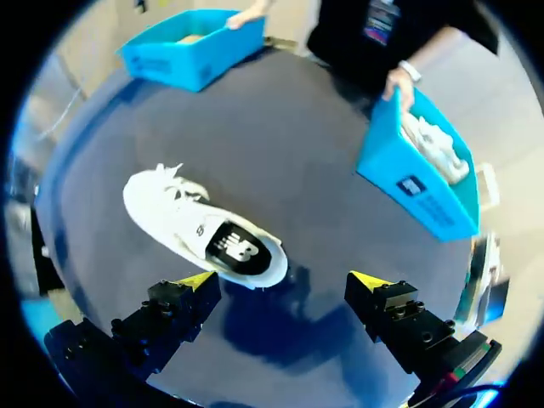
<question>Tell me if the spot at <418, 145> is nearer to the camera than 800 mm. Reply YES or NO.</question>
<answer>YES.</answer>
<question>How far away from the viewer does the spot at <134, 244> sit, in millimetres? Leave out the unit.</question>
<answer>237</answer>
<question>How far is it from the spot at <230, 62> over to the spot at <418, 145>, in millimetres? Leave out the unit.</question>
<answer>555</answer>
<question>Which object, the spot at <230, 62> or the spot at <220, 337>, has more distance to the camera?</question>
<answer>spot at <230, 62></answer>
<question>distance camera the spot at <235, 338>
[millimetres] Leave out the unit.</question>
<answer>240</answer>
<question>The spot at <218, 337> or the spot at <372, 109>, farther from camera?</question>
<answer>spot at <372, 109></answer>
